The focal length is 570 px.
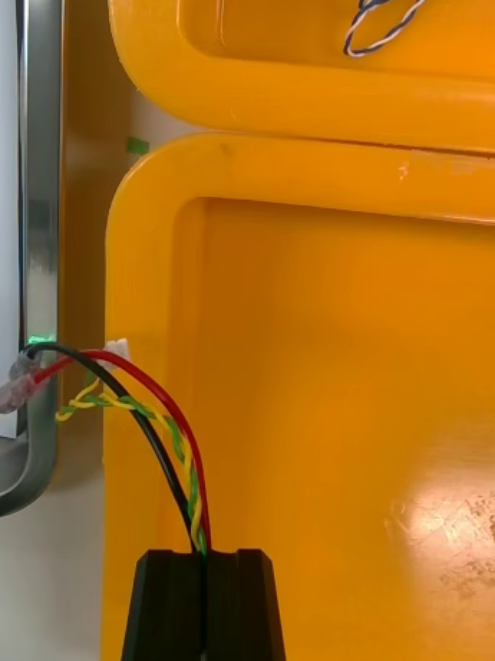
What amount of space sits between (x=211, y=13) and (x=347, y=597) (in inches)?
9.49

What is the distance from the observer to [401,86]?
124mm

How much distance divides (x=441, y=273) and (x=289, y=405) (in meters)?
0.075

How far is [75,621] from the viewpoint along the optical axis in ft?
0.908

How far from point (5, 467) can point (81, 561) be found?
0.071 meters

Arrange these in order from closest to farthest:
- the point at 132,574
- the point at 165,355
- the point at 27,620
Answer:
the point at 165,355 < the point at 132,574 < the point at 27,620

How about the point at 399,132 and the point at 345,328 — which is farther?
the point at 345,328

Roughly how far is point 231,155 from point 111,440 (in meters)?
0.083

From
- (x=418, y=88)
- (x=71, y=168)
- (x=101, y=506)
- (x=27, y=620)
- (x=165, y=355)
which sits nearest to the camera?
(x=418, y=88)

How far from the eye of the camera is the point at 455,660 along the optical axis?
0.274m

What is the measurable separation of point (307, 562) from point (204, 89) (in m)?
0.206

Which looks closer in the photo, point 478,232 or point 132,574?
point 132,574

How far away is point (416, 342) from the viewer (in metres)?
0.216

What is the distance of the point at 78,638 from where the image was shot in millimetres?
281

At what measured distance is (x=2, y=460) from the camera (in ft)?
0.726

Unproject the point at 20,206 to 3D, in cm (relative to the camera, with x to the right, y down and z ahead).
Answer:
(-8.1, -4.4, 19.5)

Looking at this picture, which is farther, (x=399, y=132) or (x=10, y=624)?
(x=10, y=624)

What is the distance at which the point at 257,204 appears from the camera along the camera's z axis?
0.648 ft

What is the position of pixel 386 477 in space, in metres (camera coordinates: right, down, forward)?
(0.056, 0.059, 0.238)

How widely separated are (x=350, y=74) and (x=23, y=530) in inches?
9.25

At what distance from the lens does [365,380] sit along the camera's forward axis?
222 mm

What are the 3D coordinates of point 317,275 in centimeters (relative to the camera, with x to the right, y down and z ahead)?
(2.5, -2.0, 20.7)

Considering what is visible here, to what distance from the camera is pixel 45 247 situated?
0.178 metres
